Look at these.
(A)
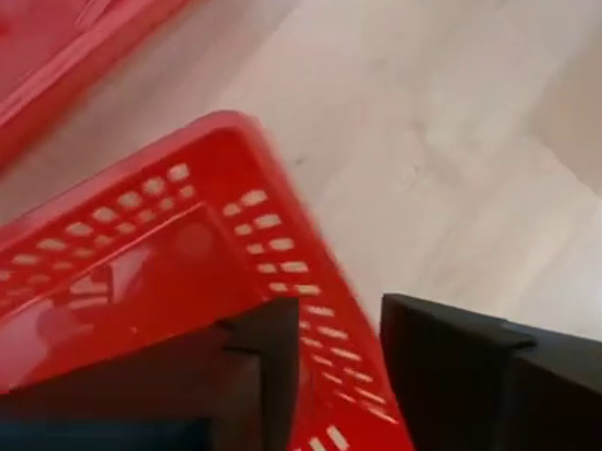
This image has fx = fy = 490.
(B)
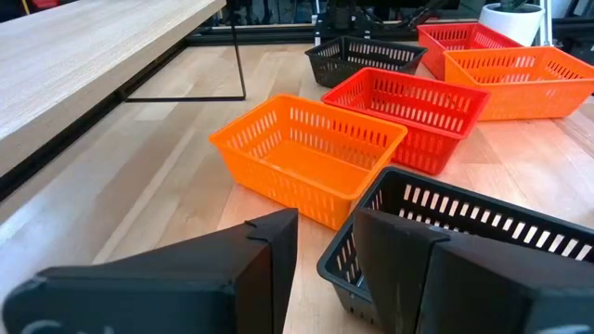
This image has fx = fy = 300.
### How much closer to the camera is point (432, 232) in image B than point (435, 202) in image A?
4.6 in

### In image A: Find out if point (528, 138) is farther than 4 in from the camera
yes

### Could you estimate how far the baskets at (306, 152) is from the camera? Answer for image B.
13.7 in

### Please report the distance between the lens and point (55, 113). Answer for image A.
5.7 in

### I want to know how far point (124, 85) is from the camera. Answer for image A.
5.9 in

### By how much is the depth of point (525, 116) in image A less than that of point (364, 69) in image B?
7.8 in

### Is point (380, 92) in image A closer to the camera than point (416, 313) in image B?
no

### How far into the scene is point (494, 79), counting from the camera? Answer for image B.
17.9 in

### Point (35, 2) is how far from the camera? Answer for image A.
5.7 in

